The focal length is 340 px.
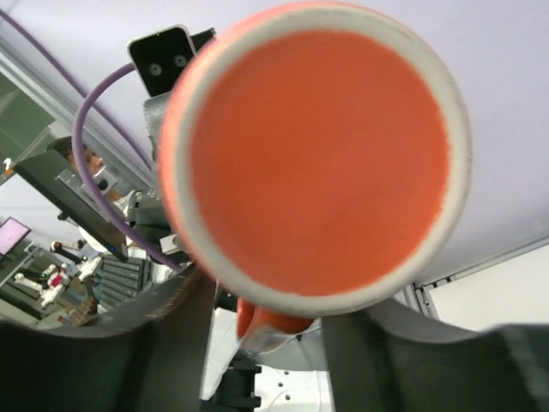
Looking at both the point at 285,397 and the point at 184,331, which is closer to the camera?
the point at 184,331

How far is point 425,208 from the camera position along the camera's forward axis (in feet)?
0.21

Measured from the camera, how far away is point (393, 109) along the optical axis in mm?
61

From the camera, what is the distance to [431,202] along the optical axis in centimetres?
6.4

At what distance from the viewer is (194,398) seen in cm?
10.2

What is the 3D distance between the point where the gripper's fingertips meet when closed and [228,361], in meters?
0.29

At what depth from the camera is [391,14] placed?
468 millimetres

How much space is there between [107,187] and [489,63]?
670 mm

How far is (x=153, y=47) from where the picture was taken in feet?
0.73

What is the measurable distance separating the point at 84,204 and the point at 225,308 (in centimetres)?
38.4

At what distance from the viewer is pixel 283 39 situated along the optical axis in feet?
0.18

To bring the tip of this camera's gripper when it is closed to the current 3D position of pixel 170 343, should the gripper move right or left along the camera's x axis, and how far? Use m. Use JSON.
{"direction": "left", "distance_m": 0.020}

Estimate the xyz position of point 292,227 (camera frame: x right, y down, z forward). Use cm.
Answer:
(0.4, 0.4, 6.5)

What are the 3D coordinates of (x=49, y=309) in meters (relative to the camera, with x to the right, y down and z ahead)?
(-1.905, 0.850, 2.811)

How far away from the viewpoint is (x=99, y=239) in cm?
53.6

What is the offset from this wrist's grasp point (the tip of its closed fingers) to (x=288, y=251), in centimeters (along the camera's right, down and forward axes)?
(0.6, -1.2, -8.4)

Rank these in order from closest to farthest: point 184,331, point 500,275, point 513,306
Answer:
point 184,331 < point 513,306 < point 500,275

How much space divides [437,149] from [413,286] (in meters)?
0.76

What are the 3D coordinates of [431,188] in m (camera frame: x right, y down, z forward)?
(0.030, -0.004, 0.064)

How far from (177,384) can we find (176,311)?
0.02 metres

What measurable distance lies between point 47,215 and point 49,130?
2.530 feet

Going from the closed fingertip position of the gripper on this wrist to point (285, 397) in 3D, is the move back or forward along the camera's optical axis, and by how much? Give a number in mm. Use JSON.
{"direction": "forward", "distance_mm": 307}

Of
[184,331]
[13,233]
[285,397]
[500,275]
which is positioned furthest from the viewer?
[13,233]

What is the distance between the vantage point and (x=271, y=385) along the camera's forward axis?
18.44 inches

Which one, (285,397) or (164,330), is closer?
(164,330)
